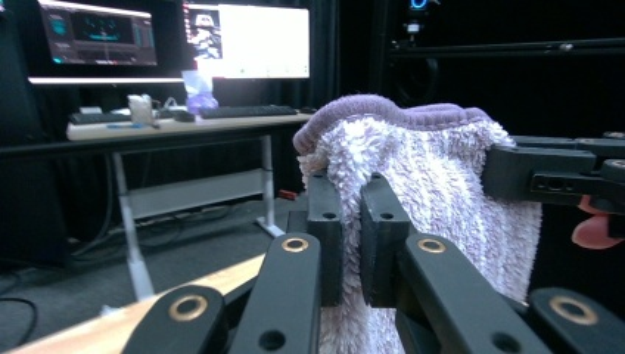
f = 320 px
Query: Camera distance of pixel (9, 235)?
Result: Around 1352 millimeters
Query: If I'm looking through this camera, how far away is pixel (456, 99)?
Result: Around 1298 millimeters
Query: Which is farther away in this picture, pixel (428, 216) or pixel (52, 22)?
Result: Pixel (52, 22)
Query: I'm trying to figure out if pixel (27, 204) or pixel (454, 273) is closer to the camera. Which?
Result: Pixel (454, 273)
